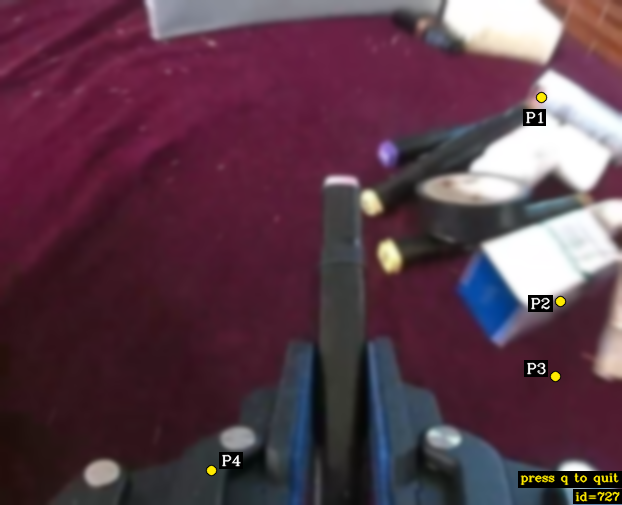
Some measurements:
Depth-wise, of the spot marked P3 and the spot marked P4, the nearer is the spot marked P4.
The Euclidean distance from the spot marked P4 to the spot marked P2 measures 17 cm.
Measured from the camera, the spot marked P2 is 18 cm away.
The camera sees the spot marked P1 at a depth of 30 cm.
